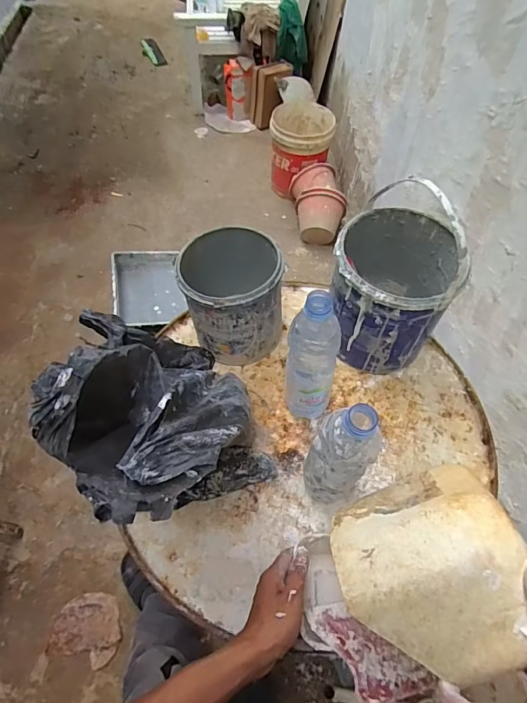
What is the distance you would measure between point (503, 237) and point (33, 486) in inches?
64.78

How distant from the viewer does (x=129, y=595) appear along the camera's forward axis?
1307mm

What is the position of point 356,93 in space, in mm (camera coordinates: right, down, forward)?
(468, -1296, 2182)

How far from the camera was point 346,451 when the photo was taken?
0.432 metres

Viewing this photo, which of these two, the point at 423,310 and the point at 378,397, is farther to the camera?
the point at 378,397

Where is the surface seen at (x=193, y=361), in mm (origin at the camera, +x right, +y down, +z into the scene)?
(-117, 16, 730)

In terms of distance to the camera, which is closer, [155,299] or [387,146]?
[155,299]

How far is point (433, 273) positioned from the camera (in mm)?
705

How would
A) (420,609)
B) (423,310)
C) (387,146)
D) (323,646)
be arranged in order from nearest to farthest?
1. (420,609)
2. (323,646)
3. (423,310)
4. (387,146)

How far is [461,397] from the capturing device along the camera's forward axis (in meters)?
0.715

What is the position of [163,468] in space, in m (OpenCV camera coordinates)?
(-0.093, 0.108, 0.401)

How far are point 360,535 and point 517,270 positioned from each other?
0.902m

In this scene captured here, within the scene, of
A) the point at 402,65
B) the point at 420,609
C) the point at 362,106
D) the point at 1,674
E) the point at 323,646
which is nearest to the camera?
the point at 420,609

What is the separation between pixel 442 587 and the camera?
311 millimetres

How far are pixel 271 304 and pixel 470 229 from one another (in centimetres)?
84.1

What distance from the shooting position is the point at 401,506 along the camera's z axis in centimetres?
38.0

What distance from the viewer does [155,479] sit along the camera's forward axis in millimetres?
390

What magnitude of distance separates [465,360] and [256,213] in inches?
62.22

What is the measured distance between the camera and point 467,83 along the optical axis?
1.216m

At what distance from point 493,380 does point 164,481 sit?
999 mm

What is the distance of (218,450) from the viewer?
418 millimetres

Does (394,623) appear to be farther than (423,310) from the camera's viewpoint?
No

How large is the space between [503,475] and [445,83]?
1.160 m
